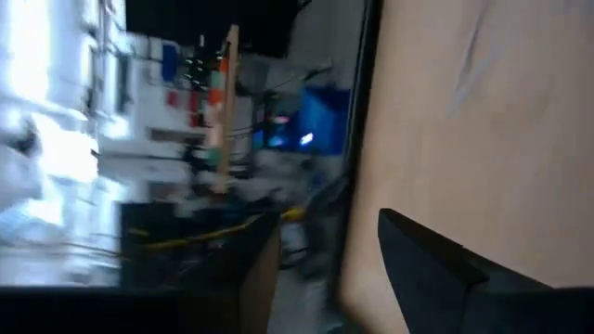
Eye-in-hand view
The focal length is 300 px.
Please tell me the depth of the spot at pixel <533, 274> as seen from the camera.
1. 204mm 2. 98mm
1

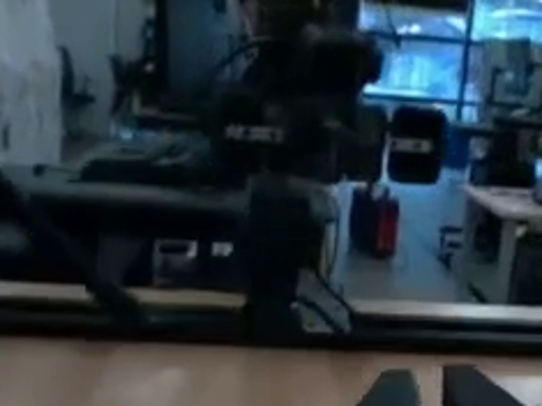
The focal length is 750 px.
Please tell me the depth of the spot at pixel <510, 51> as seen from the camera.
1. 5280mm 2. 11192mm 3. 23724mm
1

